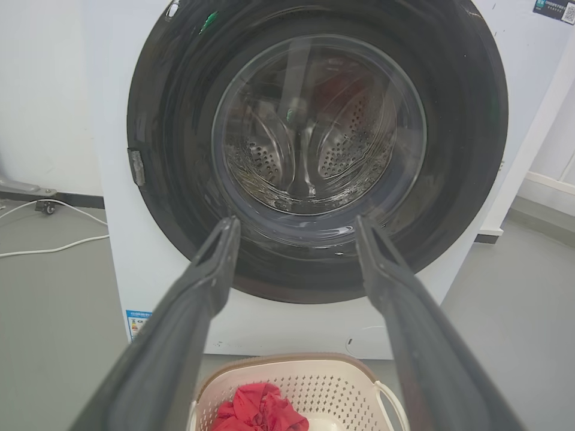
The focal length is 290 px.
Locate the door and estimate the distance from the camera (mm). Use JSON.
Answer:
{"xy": [461, 120], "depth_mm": 370}

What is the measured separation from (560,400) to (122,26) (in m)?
1.119

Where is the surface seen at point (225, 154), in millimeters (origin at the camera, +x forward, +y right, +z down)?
(449, -94, -92)

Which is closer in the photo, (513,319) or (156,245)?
(156,245)

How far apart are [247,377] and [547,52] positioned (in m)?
0.661

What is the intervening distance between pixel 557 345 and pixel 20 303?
145.1 cm

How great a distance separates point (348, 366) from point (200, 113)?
0.479 m

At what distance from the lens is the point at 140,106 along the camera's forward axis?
357 mm

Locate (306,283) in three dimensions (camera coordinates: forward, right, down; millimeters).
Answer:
(494, 31, 113)

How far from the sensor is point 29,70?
0.885 m

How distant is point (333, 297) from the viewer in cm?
49.7

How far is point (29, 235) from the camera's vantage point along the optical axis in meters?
0.953

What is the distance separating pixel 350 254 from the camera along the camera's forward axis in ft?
1.578

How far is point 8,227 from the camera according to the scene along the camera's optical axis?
97.7 centimetres

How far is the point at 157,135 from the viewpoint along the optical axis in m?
0.377

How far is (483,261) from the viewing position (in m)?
1.136

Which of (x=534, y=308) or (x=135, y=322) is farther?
(x=534, y=308)

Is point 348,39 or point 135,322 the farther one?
point 135,322
